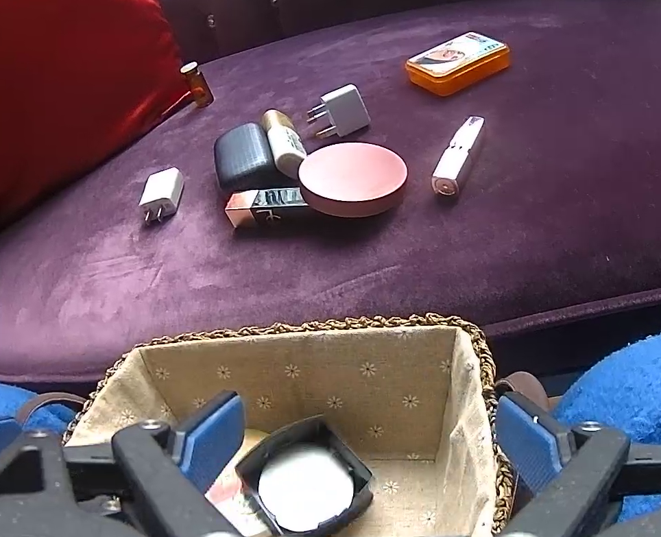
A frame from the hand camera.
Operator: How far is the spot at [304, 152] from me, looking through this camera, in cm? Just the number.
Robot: 38.6
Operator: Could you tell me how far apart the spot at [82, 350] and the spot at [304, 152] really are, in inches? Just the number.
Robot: 9.0
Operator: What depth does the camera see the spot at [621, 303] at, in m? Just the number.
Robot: 0.256
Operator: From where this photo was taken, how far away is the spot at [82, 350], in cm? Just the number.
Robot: 35.6
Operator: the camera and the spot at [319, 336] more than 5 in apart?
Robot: Yes
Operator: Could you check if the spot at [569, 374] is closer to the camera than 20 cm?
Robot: No
